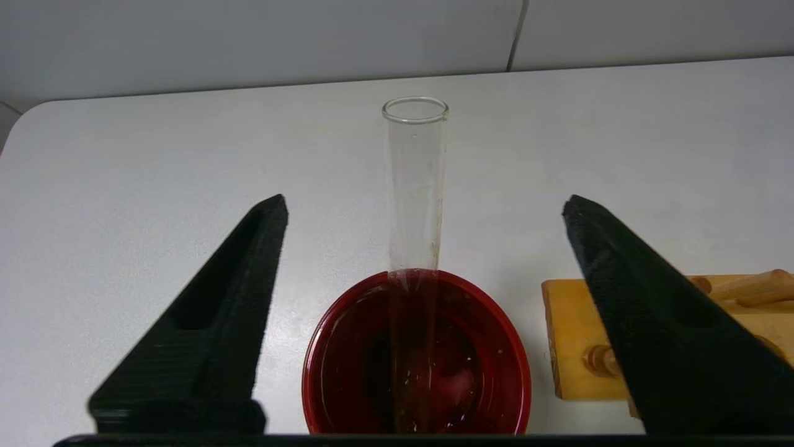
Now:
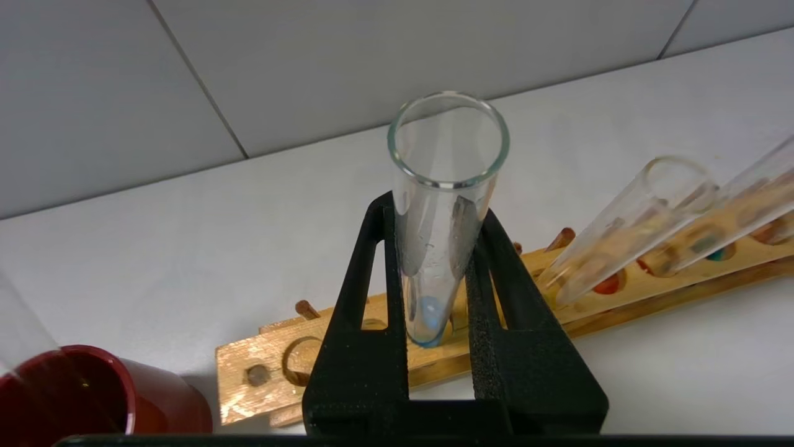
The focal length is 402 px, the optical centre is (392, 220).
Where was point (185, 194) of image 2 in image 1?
[416, 98]
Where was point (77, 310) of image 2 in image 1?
[297, 207]
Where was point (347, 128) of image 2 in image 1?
[627, 53]
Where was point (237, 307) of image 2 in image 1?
[486, 244]
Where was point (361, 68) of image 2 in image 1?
out of view
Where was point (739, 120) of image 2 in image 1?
out of view
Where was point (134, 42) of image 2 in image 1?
out of view
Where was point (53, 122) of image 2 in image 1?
out of view
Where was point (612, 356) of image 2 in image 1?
out of view
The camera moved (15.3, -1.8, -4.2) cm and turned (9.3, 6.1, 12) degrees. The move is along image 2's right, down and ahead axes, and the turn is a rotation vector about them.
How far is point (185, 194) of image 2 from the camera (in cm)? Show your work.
In image 1: (416, 98)
Lens distortion: small
Corrected for the turn = (416, 98) rotated by (-9.3, -6.1, -12) degrees = (355, 168)
Disparity in x = 355 - 185 = 170 px
Pixels from centre = 355 - 392 = -37 px
Depth = (focal length × move right - pixels from centre × move ahead) / disparity = (402 × 15.3 - (-37) × (-4.2)) / 170 = (6150.6 - 155.4) / 170 = 5995.2 / 170 = 35.3 cm
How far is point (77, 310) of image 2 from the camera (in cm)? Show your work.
In image 1: (297, 207)
Lens distortion: small
Corrected for the turn = (297, 207) rotated by (-9.3, -6.1, -12) degrees = (256, 298)
Disparity in x = 256 - 77 = 179 px
Pixels from centre = 256 - 392 = -136 px
Depth = (focal length × move right - pixels from centre × move ahead) / disparity = (402 × 15.3 - (-136) × (-4.2)) / 179 = (6150.6 - 571.2) / 179 = 5579.4 / 179 = 31.2 cm
